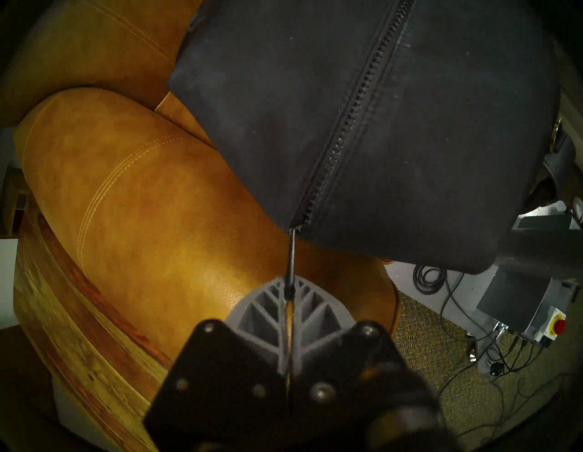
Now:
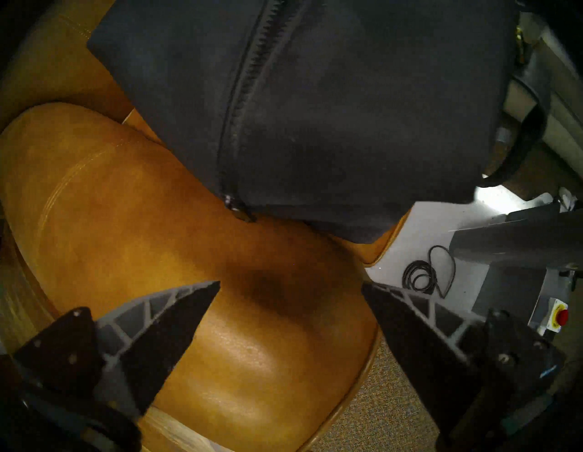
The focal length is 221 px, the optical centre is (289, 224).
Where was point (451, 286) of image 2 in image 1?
[460, 282]
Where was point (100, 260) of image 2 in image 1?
[156, 254]
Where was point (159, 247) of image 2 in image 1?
[213, 245]
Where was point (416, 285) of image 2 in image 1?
[427, 279]
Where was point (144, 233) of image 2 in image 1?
[198, 231]
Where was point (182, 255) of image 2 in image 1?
[234, 253]
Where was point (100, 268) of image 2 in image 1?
[156, 261]
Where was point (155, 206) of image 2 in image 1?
[207, 207]
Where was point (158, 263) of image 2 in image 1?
[212, 259]
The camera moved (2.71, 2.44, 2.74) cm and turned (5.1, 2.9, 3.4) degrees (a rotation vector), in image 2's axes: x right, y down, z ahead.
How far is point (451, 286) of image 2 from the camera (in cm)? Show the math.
In image 1: (460, 282)
Lens distortion: too large to triangulate
Depth by eye ~ 66.4 cm
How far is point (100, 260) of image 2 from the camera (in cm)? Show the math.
In image 1: (156, 254)
Lens distortion: too large to triangulate
Depth by eye ~ 17.4 cm
